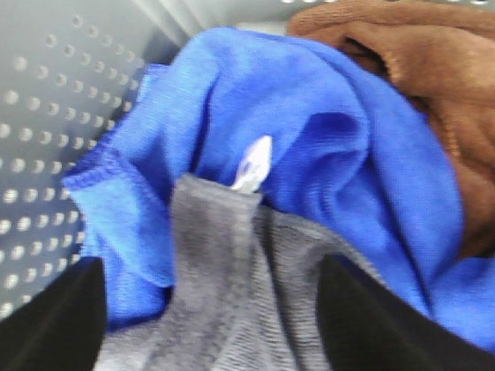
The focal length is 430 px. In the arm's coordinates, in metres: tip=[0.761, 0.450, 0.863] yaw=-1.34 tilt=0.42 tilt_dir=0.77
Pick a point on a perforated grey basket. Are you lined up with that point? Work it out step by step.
Perforated grey basket: pixel (37, 62)
Going straight down, the gripper lands at: (221, 274)
Gap right in the image ~ -0.056 m
Gap up in the image ~ 0.065 m
Image right, in the arm's axes = (cos(yaw), sin(yaw)) = (cos(-1.34), sin(-1.34)) = (0.229, -0.973)
Image up, in the arm's axes = (-sin(yaw), cos(yaw)) = (0.973, 0.229)
Move = gap right * image right + gap up * image up = -0.056 * (0.229, -0.973) + 0.065 * (0.973, 0.229) = (0.050, 0.069) m
New position = tip + move = (0.761, 0.450) + (0.050, 0.069) = (0.811, 0.519) m
Length of the move = sqrt(0.050**2 + 0.069**2) = 0.085 m
Lined up (within 0.02 m)? 0.085 >= 0.02, so no
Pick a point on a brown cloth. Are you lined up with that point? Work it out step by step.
Brown cloth: pixel (431, 48)
Going straight down, the gripper lands at: (221, 274)
Gap right in the image ~ 0.078 m
Gap up in the image ~ 0.086 m
Image right, in the arm's axes = (cos(yaw), sin(yaw)) = (cos(-1.34), sin(-1.34)) = (0.229, -0.973)
Image up, in the arm's axes = (-sin(yaw), cos(yaw)) = (0.973, 0.229)
Move = gap right * image right + gap up * image up = 0.078 * (0.229, -0.973) + 0.086 * (0.973, 0.229) = (0.102, -0.056) m
New position = tip + move = (0.761, 0.450) + (0.102, -0.056) = (0.863, 0.394) m
Length of the move = sqrt(0.102**2 + (-0.056)**2) = 0.116 m
Lined up (within 0.02 m)? 0.116 >= 0.02, so no
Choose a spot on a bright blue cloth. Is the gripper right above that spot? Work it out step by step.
Bright blue cloth: pixel (360, 165)
Going straight down, the gripper lands at: (221, 274)
Gap right in the image ~ 0.046 m
Gap up in the image ~ 0.035 m
Image right, in the arm's axes = (cos(yaw), sin(yaw)) = (cos(-1.34), sin(-1.34)) = (0.229, -0.973)
Image up, in the arm's axes = (-sin(yaw), cos(yaw)) = (0.973, 0.229)
Move = gap right * image right + gap up * image up = 0.046 * (0.229, -0.973) + 0.035 * (0.973, 0.229) = (0.045, -0.037) m
New position = tip + move = (0.761, 0.450) + (0.045, -0.037) = (0.806, 0.413) m
Length of the move = sqrt(0.045**2 + (-0.037)**2) = 0.058 m
Lined up (within 0.02 m)? 0.058 >= 0.02, so no
